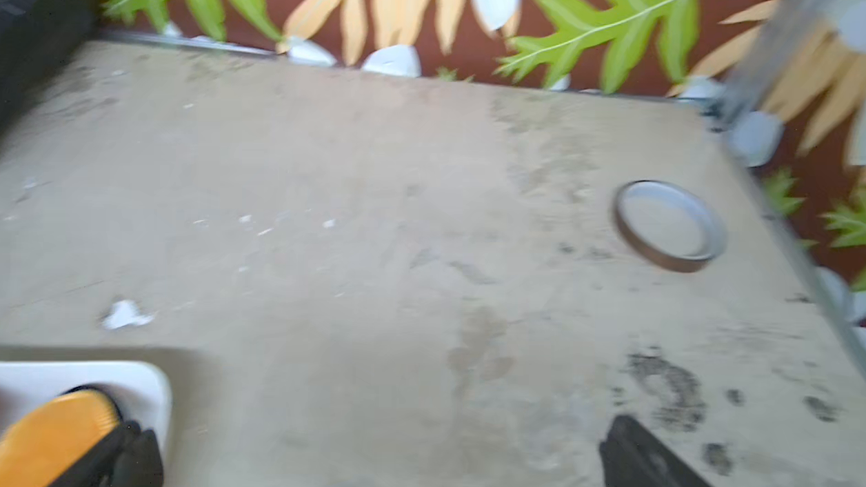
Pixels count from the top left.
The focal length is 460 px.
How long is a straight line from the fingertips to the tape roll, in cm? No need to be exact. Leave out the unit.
44

